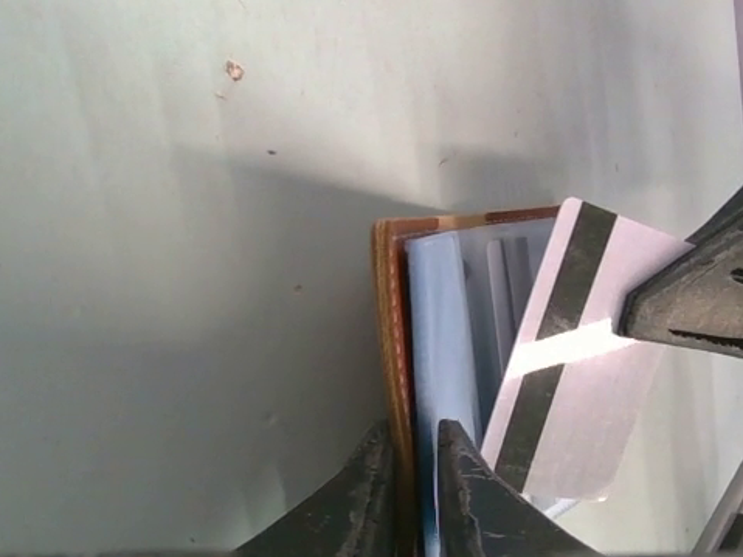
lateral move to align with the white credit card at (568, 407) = right by 4.5 cm
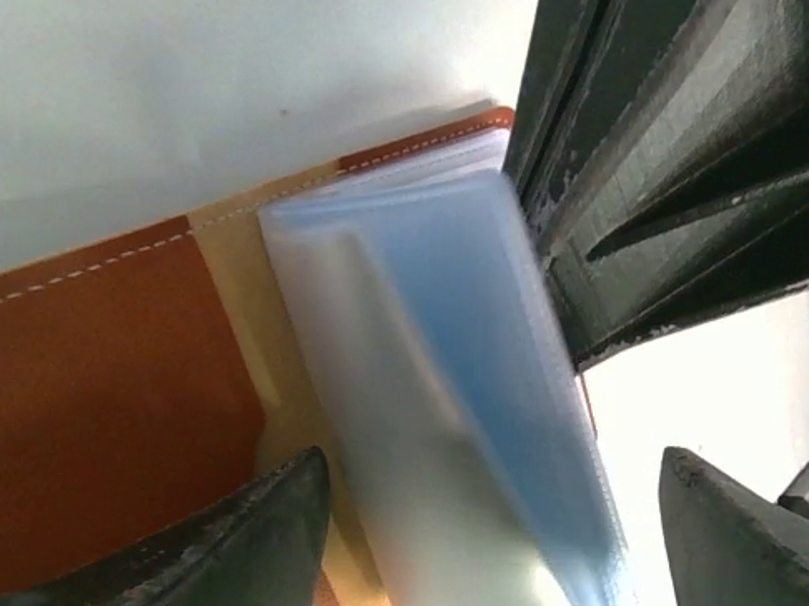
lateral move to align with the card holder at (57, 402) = left by 6.2 cm
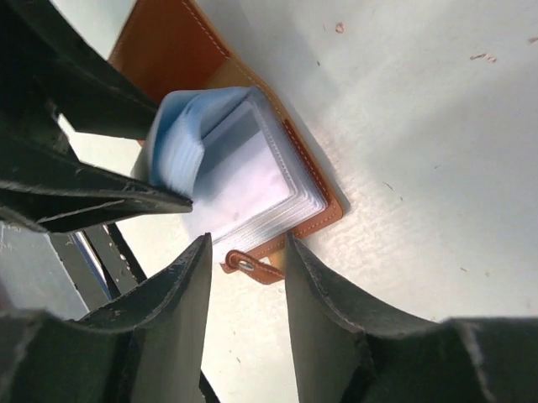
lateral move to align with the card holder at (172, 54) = left by 4.2 cm
